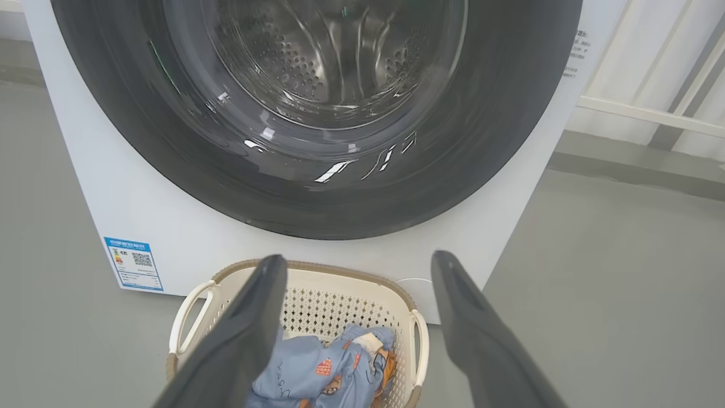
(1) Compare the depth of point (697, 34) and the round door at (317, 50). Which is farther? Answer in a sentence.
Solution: The more distant is point (697, 34).
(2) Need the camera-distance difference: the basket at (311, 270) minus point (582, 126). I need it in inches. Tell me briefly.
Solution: -31.6 inches, approximately.
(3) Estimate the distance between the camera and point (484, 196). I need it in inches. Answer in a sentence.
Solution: It's roughly 18.0 inches from the lens.
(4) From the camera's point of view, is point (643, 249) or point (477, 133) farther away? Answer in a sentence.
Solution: Point (643, 249) is the farther one.
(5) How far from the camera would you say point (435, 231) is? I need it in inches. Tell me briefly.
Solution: About 19.4 inches.
